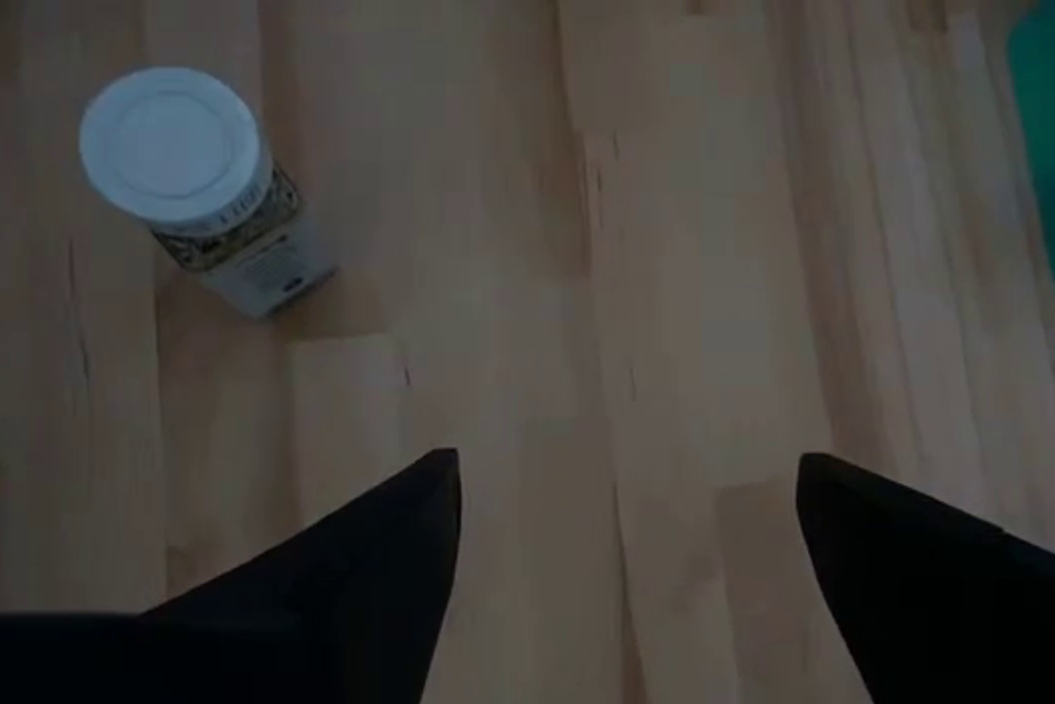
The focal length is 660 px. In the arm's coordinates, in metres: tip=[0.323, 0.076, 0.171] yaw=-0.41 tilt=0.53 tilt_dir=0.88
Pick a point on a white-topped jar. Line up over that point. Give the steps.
White-topped jar: at (179, 163)
Spot straight below the gripper: (533, 467)
Error right in the image ≈ -0.107 m
Error up in the image ≈ 0.080 m
Image right, in the arm's axes = (cos(yaw), sin(yaw)) = (cos(-0.41), sin(-0.41)) = (0.917, -0.399)
Image up, in the arm's axes = (-sin(yaw), cos(yaw)) = (0.399, 0.917)
Move = error right × image right + error up × image up = -0.107 × (0.917, -0.399) + 0.080 × (0.399, 0.917) = (-0.066, 0.116) m
New position = tip + move = (0.323, 0.076) + (-0.066, 0.116) = (0.257, 0.192) m
Distance to move = √((-0.066)² + 0.116²) = 0.133 m
Lined up before the move (within 0.02 m)? 0.133 ≥ 0.02, so no
